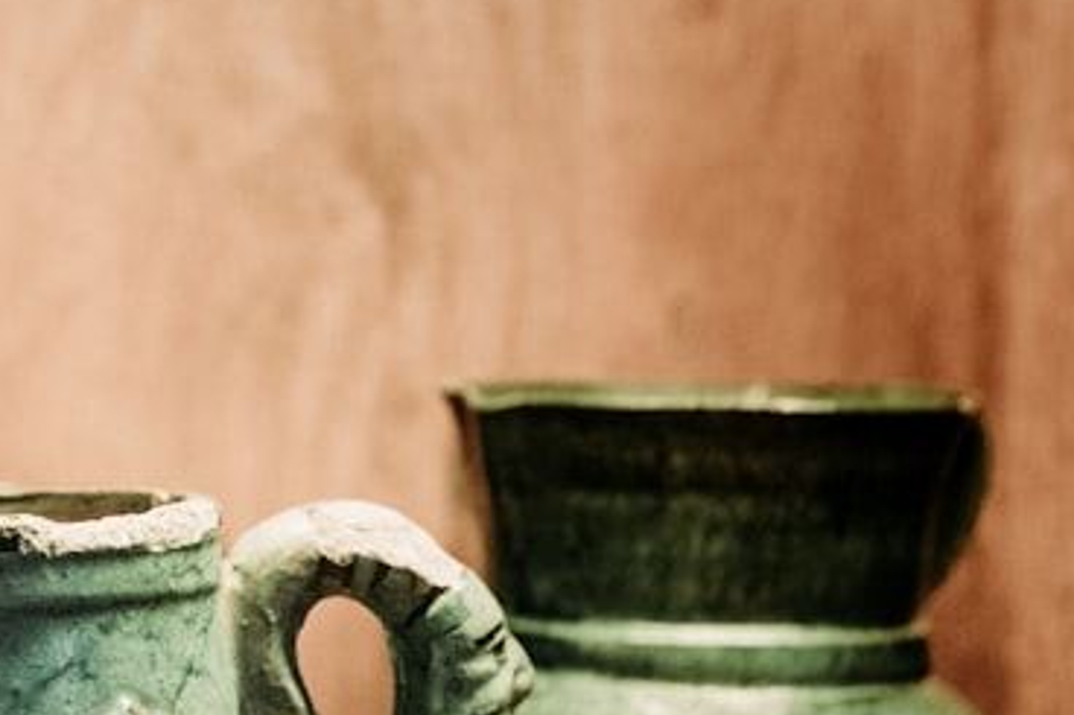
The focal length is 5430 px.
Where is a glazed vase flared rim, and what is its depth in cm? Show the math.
Position in the image: (710, 395)
Opposite edges: (445, 395), (976, 401)
Apparent span = √((976 - 445)² + (401 - 395)²) = 531 px
Real span ≈ 10.0 cm
Depth = focal length · real span / apparent span = 5430 · 10.0 / 531 = 102.3 cm
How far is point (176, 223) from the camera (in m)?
1.059
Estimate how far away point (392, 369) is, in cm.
106.2
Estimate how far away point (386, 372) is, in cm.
106.2
